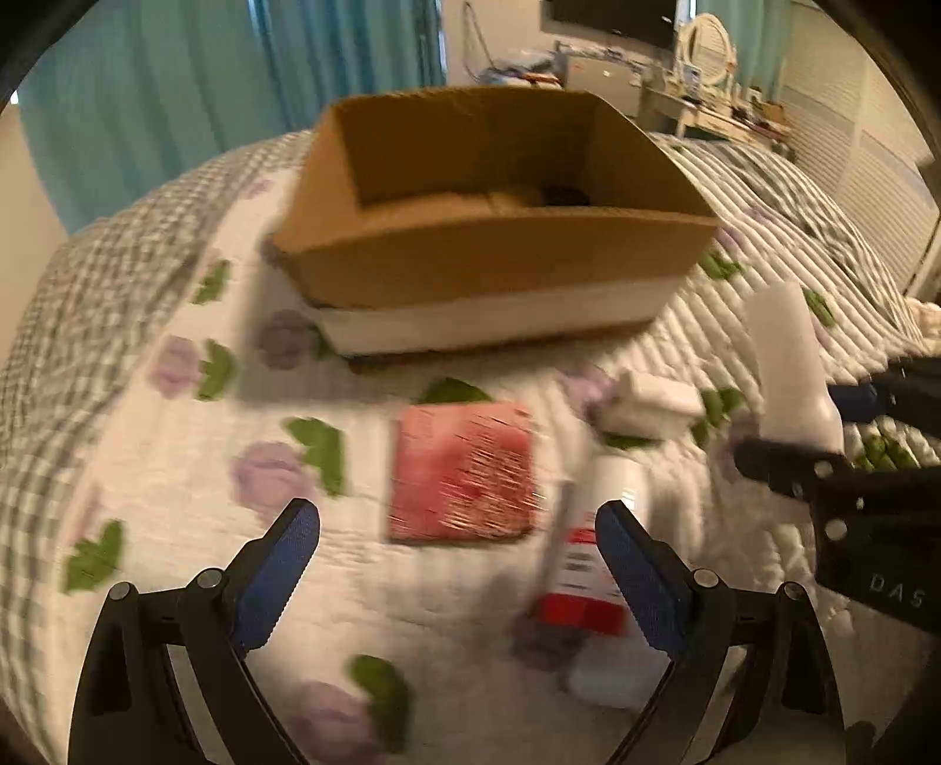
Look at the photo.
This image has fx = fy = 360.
- With sorted(objs, key=lambda o: -o.x), would the small white block near column 653, row 403 appear after or before a detection at the image's centre column?
- before
- Which edge of the photo, right or left, is the small white block near column 653, row 403 farther from?
- left
